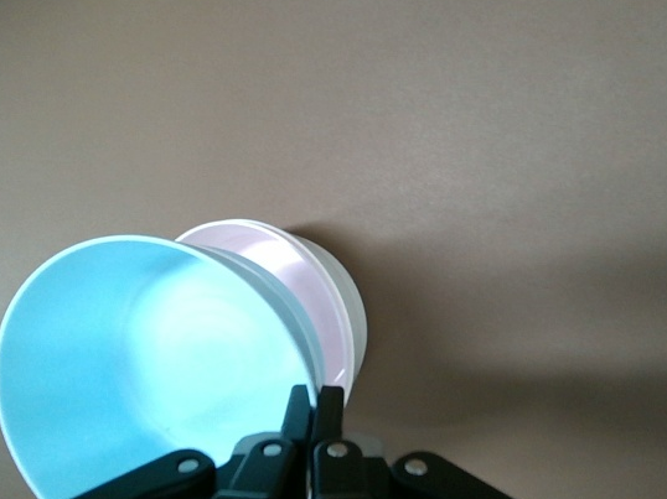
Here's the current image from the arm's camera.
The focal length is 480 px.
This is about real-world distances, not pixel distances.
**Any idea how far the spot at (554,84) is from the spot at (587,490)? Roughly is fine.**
roughly 19 cm

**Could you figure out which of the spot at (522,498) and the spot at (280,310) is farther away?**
The spot at (522,498) is further.

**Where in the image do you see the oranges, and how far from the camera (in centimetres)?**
I don't see the oranges anywhere in the frame.

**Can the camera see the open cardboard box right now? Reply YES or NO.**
NO

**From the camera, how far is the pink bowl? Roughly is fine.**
Depth: 26 cm.

